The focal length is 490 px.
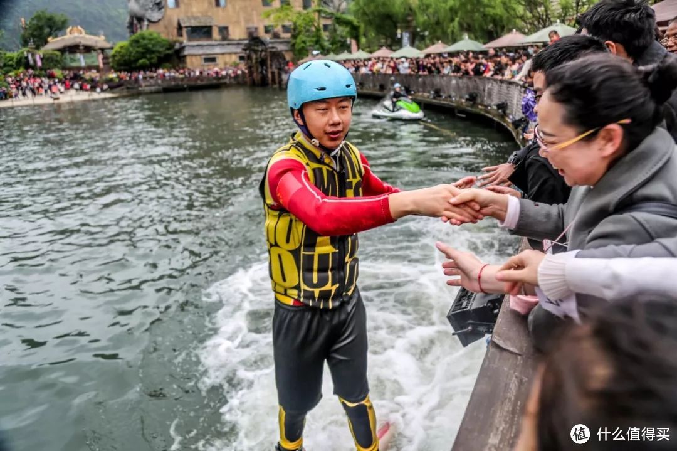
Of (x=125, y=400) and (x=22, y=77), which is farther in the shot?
(x=22, y=77)

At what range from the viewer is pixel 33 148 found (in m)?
21.3

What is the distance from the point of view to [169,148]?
19.8 metres

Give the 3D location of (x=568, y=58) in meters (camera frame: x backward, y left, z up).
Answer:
(-2.76, -1.31, 0.95)

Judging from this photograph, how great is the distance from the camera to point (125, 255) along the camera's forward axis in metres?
9.03

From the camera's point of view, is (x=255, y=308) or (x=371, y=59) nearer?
(x=255, y=308)

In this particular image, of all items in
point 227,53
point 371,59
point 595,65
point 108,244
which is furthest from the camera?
point 227,53

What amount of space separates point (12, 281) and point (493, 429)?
8.65m

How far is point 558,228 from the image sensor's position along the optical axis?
250cm

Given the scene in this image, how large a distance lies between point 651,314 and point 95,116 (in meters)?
36.0

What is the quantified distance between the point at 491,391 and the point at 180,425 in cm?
339

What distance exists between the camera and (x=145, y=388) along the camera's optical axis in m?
5.29

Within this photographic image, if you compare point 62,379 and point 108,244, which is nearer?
point 62,379

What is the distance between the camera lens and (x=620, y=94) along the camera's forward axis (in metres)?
1.62

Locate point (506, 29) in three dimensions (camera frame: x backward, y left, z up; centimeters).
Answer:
(-4253, -1469, 1713)

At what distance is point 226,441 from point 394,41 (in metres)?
58.6

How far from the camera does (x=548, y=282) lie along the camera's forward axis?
1751 millimetres

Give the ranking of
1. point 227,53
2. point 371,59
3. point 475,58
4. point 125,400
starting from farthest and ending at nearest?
point 227,53, point 371,59, point 475,58, point 125,400

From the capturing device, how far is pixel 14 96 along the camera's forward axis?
154 ft

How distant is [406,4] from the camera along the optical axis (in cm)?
5144

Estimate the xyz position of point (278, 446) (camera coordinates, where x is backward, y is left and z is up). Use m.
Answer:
(-3.55, 0.44, -1.61)

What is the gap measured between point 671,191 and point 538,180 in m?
1.44

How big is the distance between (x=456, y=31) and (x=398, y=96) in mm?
25371
